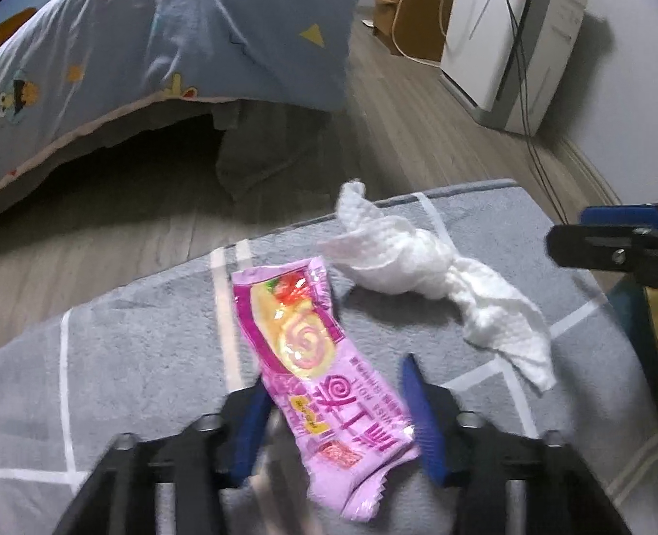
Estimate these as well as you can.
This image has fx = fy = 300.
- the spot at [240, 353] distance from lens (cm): 13.4
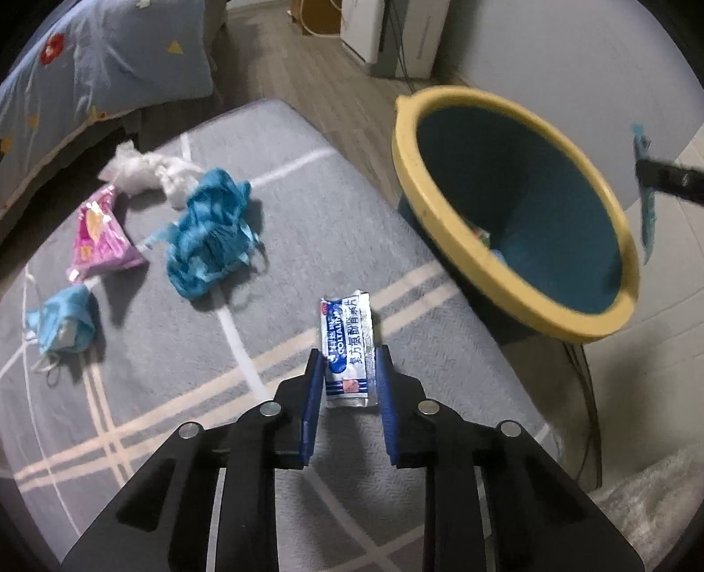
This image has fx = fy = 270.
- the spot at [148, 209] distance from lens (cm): 16.7
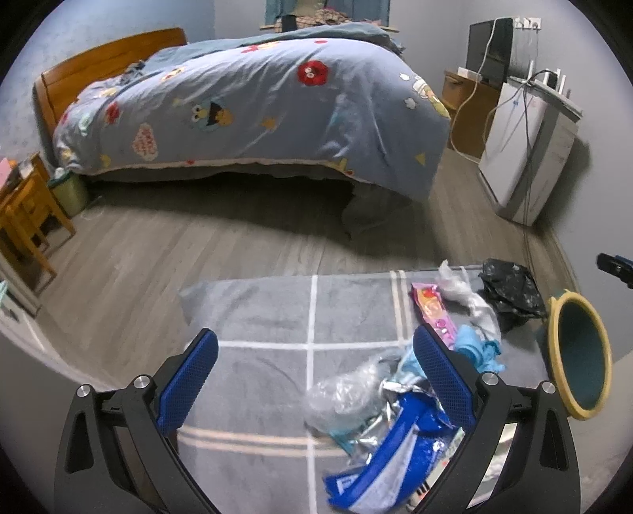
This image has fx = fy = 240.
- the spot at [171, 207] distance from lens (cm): 83.0
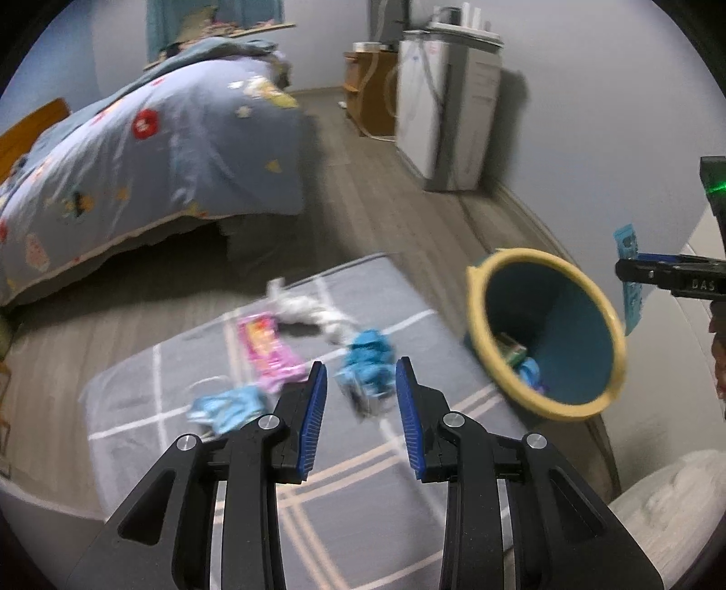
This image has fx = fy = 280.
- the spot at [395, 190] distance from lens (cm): 96.3
